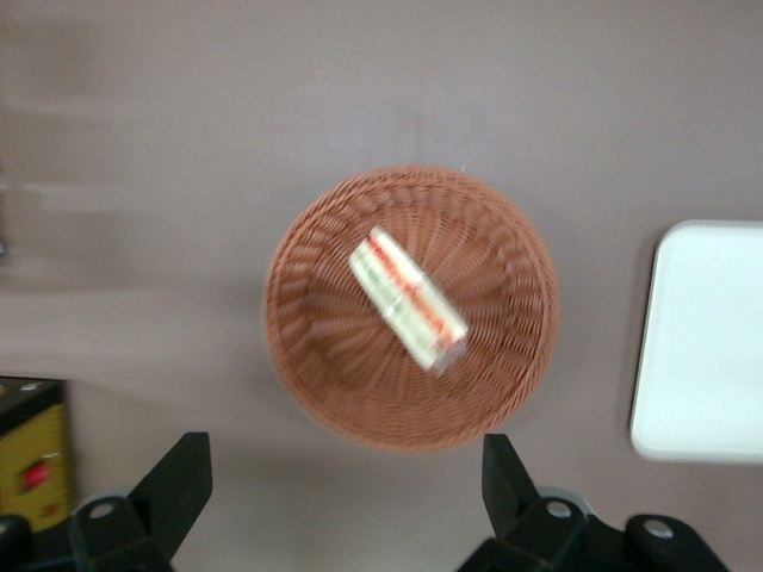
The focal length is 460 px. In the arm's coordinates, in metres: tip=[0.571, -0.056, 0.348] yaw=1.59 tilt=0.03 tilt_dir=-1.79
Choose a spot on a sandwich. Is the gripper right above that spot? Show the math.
Sandwich: at (407, 299)
Where the gripper would land: (378, 303)
Offset right in the image ≈ 0.026 m
Offset up in the image ≈ 0.005 m
Image right, in the arm's axes = (cos(yaw), sin(yaw)) = (cos(1.59), sin(1.59)) = (-0.019, 1.000)
Image up, in the arm's axes = (-sin(yaw), cos(yaw)) = (-1.000, -0.019)
Move = offset right × image right + offset up × image up = 0.026 × (-0.019, 1.000) + 0.005 × (-1.000, -0.019) = (-0.005, 0.026) m
Target = tip + move = (0.571, -0.056) + (-0.005, 0.026) = (0.566, -0.030) m
Length of the move = √((-0.005)² + 0.026²) = 0.026 m
Lined up (within 0.02 m)? 0.026 ≥ 0.02, so no
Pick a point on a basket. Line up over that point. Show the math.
Basket: at (286, 347)
Where the gripper would land: (378, 303)
Offset right in the image ≈ -0.096 m
Offset up in the image ≈ -0.052 m
Image right, in the arm's axes = (cos(yaw), sin(yaw)) = (cos(1.59), sin(1.59)) = (-0.019, 1.000)
Image up, in the arm's axes = (-sin(yaw), cos(yaw)) = (-1.000, -0.019)
Move = offset right × image right + offset up × image up = -0.096 × (-0.019, 1.000) + (-0.052) × (-1.000, -0.019) = (0.054, -0.095) m
Target = tip + move = (0.571, -0.056) + (0.054, -0.095) = (0.625, -0.151) m
Length of the move = √(0.054² + (-0.095)²) = 0.109 m
Lined up before moving (within 0.02 m)? 0.109 ≥ 0.02, so no
